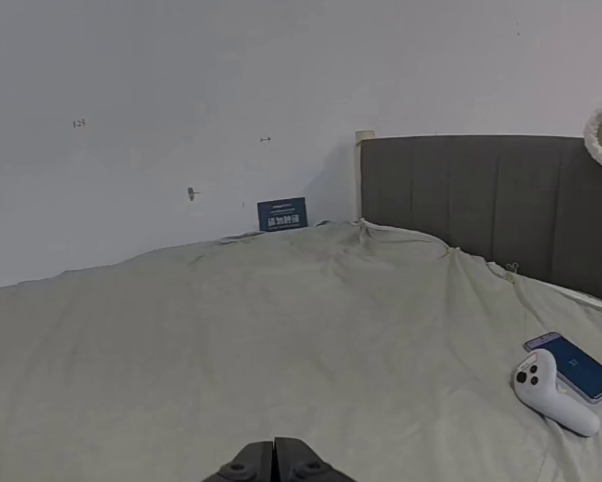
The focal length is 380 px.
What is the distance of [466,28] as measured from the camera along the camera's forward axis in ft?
4.883

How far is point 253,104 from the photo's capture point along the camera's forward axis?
124.5cm

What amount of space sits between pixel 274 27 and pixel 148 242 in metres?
0.857

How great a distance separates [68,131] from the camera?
1.043m

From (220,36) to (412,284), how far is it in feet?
3.295

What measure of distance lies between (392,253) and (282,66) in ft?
2.537

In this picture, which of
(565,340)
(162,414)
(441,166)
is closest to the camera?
(162,414)

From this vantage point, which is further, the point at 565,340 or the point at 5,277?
the point at 5,277

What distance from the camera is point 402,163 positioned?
1.063 m

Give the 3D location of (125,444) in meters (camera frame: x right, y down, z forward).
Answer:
(-0.195, 0.223, 0.355)

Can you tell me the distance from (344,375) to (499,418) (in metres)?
0.203

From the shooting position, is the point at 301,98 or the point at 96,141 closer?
the point at 96,141

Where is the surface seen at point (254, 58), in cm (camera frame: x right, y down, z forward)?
(-15.1, -62.2, 121.4)

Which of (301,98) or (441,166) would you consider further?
(301,98)

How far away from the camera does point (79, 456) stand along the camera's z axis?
32.8 centimetres

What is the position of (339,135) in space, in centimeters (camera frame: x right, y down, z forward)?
(14.2, -38.7, 137.7)

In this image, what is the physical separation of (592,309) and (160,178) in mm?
1189

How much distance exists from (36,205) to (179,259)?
0.537 meters

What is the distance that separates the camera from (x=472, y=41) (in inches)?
59.51

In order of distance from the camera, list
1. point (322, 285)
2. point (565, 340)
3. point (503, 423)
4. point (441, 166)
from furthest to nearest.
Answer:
point (441, 166)
point (322, 285)
point (565, 340)
point (503, 423)

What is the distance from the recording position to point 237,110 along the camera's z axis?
1.232m

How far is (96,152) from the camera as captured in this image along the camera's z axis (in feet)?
3.577

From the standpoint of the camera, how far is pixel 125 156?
1126 mm
